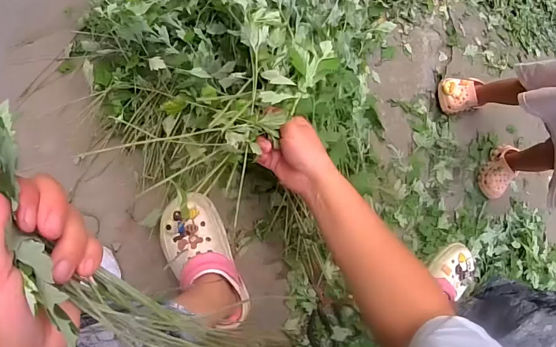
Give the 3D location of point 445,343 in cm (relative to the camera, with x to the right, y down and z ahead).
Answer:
(12.4, 11.5, 23.7)

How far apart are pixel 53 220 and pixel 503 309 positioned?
547 millimetres

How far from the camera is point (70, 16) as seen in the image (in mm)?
697

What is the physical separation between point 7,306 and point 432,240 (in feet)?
2.516

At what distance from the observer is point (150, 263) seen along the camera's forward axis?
689 millimetres

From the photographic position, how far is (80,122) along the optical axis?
67.7 cm

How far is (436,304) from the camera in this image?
0.348m

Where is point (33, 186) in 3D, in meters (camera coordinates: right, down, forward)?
(-0.122, 0.005, 0.167)

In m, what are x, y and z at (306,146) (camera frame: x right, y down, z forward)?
(0.032, -0.030, 0.428)

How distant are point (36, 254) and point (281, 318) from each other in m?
0.630

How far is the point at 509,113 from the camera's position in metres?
0.812

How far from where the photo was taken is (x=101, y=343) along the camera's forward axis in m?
0.313

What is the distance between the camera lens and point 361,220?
0.404 m

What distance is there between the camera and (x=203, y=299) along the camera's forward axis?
0.594m

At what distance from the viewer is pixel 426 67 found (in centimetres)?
80.7
